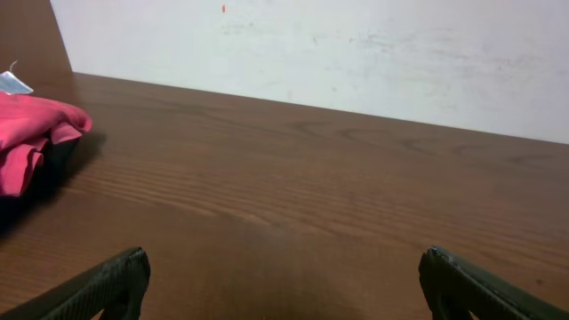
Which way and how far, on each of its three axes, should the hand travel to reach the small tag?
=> 33.1 centimeters left, 0.1 centimeters up, 27.9 centimeters forward
